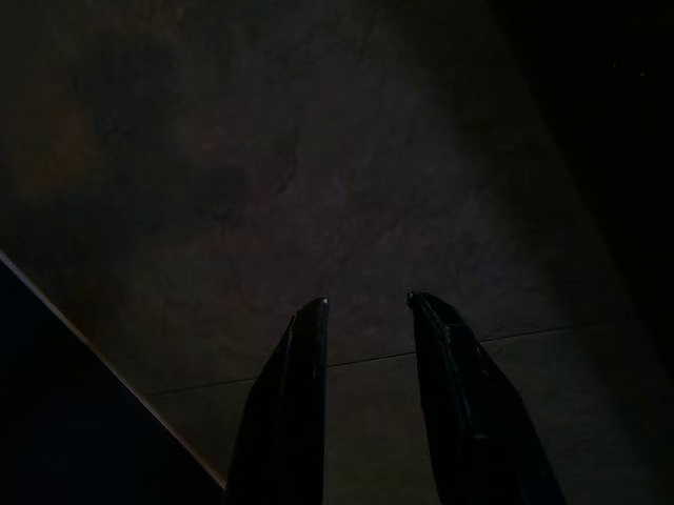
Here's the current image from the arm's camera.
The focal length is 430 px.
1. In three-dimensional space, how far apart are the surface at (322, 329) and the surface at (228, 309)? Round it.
0.27 meters
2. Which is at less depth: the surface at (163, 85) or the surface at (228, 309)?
Closer: the surface at (163, 85)
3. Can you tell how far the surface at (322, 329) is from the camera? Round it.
Roughly 0.09 meters.
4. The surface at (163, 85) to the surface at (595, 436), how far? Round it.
Somewhere around 0.37 meters.
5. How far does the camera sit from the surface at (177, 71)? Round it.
It's 0.29 meters away.
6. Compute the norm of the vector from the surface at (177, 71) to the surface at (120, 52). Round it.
It comes to 0.05 meters.
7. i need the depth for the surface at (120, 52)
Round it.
Its depth is about 0.30 meters.
